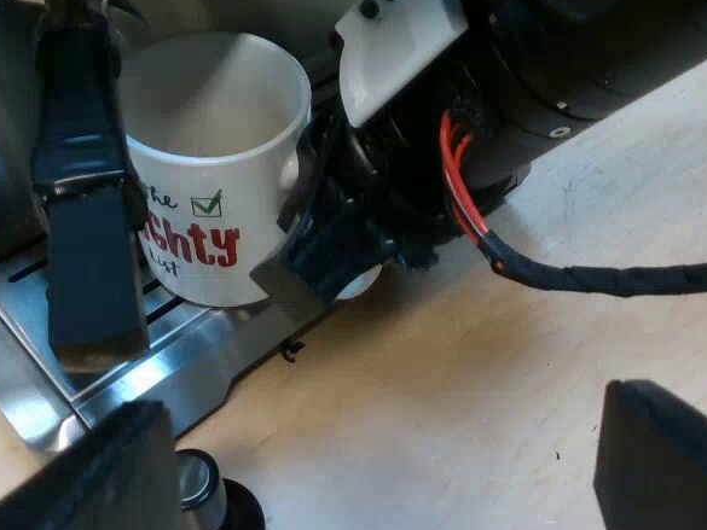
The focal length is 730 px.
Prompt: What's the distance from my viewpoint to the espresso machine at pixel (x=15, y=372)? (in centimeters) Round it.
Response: The camera is separated from the espresso machine at pixel (x=15, y=372) by 32 centimeters.

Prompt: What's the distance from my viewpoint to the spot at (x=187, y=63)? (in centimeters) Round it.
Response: The camera is separated from the spot at (x=187, y=63) by 32 centimeters.

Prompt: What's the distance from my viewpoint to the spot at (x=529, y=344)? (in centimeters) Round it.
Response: The camera is separated from the spot at (x=529, y=344) by 40 centimeters.

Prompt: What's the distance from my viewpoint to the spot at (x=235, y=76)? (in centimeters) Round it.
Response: The camera is separated from the spot at (x=235, y=76) by 32 centimeters.

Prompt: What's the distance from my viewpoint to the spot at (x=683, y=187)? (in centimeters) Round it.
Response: The camera is separated from the spot at (x=683, y=187) by 48 centimeters.

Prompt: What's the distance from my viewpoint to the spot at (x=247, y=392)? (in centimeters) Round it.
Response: The camera is separated from the spot at (x=247, y=392) by 38 centimeters.

